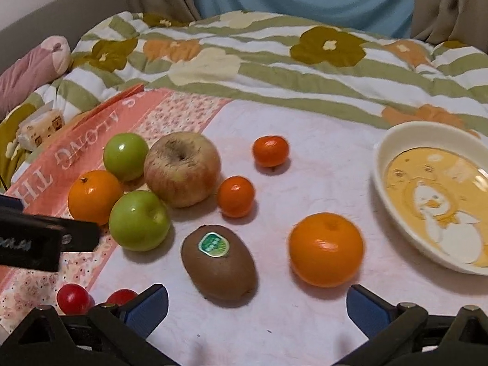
<question>The brown kiwi less wide than 7 cm?</question>
<answer>Yep</answer>
<question>What is the distance between the camera and the cherry tomato at pixel (74,300)?</question>
<answer>It's about 20.8 cm away.</answer>
<question>Let me know the depth of the bowl.</question>
<answer>I'd say 25.5 cm.</answer>
<question>Q: distance between the brown kiwi at pixel (221,268) and the cherry tomato at pixel (74,300)?</question>
<answer>Around 13.3 cm.</answer>
